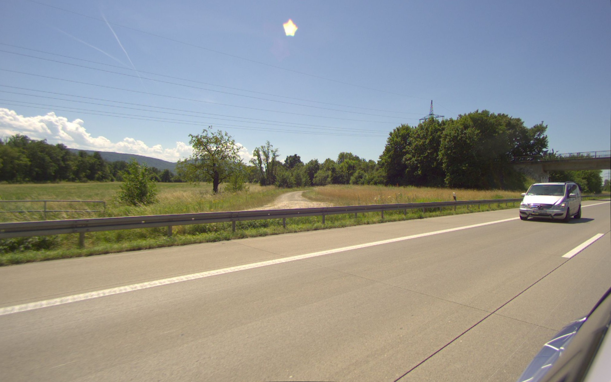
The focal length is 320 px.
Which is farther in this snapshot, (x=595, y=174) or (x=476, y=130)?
(x=595, y=174)

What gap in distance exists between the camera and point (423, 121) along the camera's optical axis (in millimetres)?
73299

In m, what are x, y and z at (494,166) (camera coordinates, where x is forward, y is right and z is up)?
(62.36, 38.01, 3.90)

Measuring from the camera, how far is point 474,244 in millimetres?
8329

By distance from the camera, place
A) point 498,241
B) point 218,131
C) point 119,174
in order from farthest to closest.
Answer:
point 218,131 → point 119,174 → point 498,241

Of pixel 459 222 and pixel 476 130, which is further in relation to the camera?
pixel 476 130

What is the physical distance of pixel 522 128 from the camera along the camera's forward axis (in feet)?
220

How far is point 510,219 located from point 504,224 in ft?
8.69

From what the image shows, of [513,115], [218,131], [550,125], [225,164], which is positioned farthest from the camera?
[513,115]

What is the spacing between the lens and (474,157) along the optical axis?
5710 cm

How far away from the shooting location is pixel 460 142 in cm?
5939

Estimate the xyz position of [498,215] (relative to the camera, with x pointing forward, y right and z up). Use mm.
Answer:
(17429, 10862, -1469)

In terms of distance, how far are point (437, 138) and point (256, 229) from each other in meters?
68.0

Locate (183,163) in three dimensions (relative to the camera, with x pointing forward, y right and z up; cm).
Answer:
(4217, -1569, 308)

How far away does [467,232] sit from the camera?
10648mm

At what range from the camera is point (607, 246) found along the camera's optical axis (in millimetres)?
7893

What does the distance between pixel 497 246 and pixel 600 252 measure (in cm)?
208

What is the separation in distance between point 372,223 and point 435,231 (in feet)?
9.30

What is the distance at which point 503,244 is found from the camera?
8401 mm

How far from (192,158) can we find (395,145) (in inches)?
2098

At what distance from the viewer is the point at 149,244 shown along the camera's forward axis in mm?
7813

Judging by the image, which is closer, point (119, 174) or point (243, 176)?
point (119, 174)

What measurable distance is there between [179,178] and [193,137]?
18.2ft
